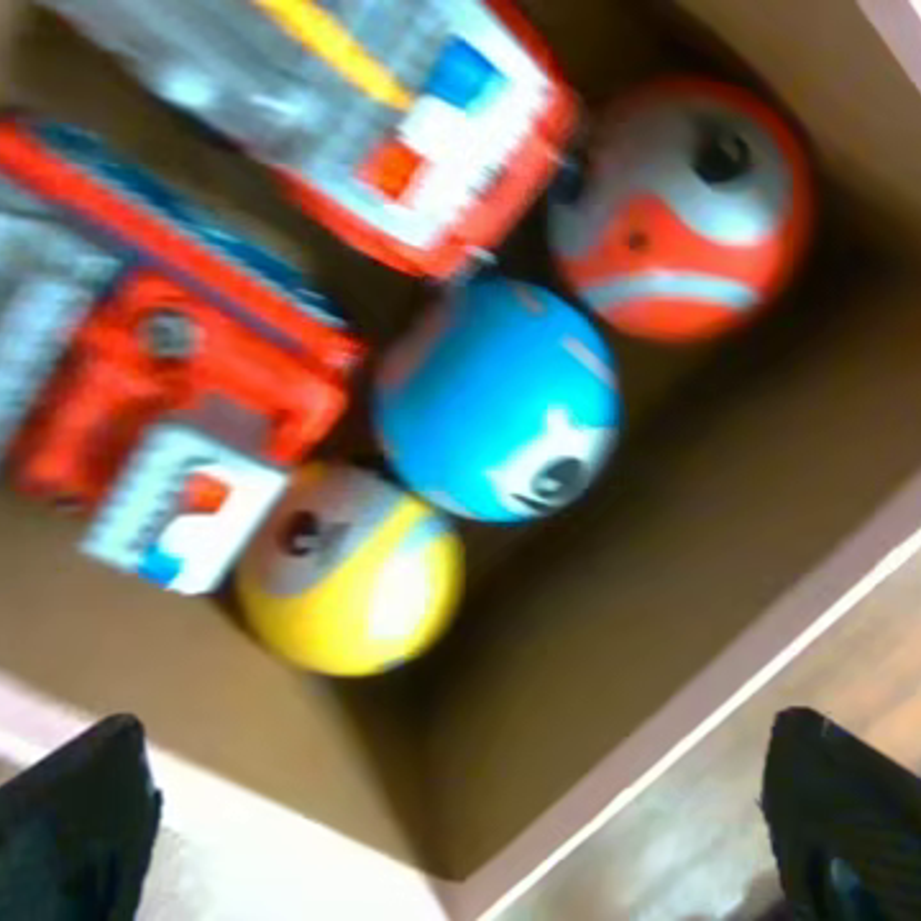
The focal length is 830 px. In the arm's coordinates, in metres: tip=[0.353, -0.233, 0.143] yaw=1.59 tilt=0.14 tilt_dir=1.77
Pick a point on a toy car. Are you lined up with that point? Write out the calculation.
Toy car: at (395, 101)
Where the gripper would land: (401, 416)
Offset right in the picture: about -0.002 m
Offset up in the picture: about 0.068 m
Picture right, in the arm's axes = (cos(yaw), sin(yaw)) = (cos(1.59), sin(1.59)) = (-0.019, 1.000)
Picture up, in the arm's axes = (-sin(yaw), cos(yaw)) = (-1.000, -0.019)
Move = offset right * picture right + offset up * picture up = -0.002 * (-0.019, 1.000) + 0.068 * (-1.000, -0.019) = (-0.068, -0.003) m
New position = tip + move = (0.353, -0.233) + (-0.068, -0.003) = (0.285, -0.236) m
Distance to move = sqrt((-0.068)^2 + (-0.003)^2) = 0.068 m
Lined up (within 0.02 m)? 0.068 >= 0.02, so no
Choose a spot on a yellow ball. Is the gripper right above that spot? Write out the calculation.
Yellow ball: at (349, 571)
Where the gripper would land: (401, 416)
Offset right in the picture: about -0.014 m
Offset up in the picture: about -0.036 m
Picture right, in the arm's axes = (cos(yaw), sin(yaw)) = (cos(1.59), sin(1.59)) = (-0.019, 1.000)
Picture up, in the arm's axes = (-sin(yaw), cos(yaw)) = (-1.000, -0.019)
Move = offset right * picture right + offset up * picture up = -0.014 * (-0.019, 1.000) + (-0.036) * (-1.000, -0.019) = (0.036, -0.013) m
New position = tip + move = (0.353, -0.233) + (0.036, -0.013) = (0.389, -0.246) m
Distance to move = sqrt(0.036^2 + (-0.013)^2) = 0.038 m
Lined up (within 0.02 m)? 0.038 >= 0.02, so no
